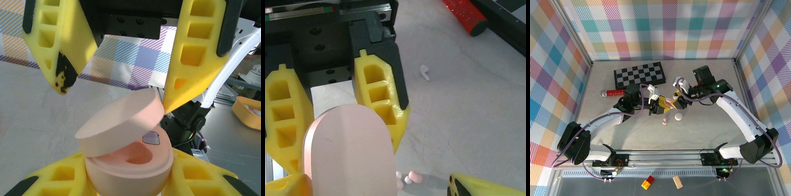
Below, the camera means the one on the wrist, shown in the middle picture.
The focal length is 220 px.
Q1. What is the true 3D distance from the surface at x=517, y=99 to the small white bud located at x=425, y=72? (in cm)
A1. 16.0

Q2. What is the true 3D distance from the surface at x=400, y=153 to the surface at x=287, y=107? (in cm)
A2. 27.9

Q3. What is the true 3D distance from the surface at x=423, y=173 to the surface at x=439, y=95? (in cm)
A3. 13.9

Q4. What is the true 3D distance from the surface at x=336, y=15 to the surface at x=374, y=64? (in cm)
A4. 3.6

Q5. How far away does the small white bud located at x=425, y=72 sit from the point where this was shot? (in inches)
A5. 16.9

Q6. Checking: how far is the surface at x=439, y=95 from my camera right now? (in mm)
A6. 407

